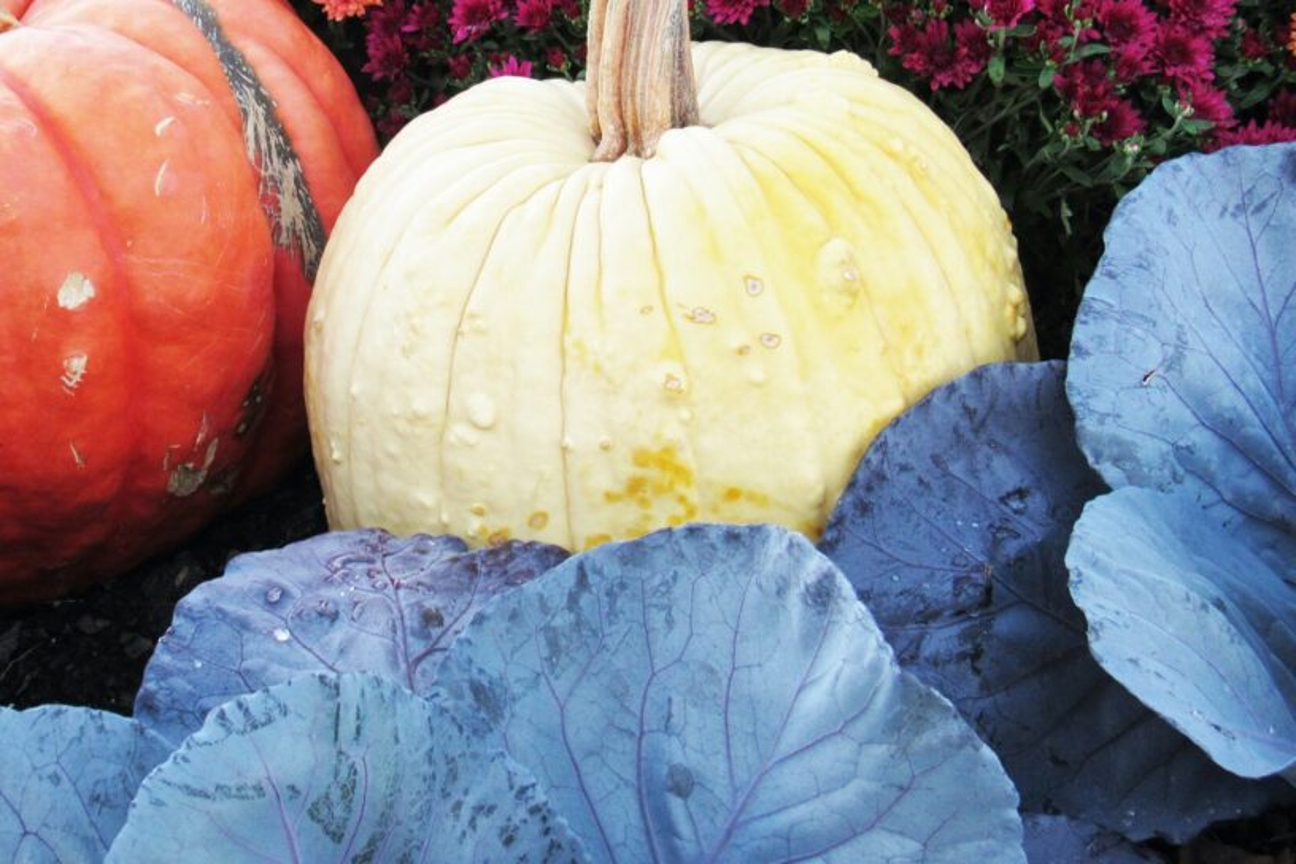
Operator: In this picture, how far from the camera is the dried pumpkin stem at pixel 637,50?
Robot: 964 mm
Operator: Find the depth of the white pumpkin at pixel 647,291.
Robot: 911 mm
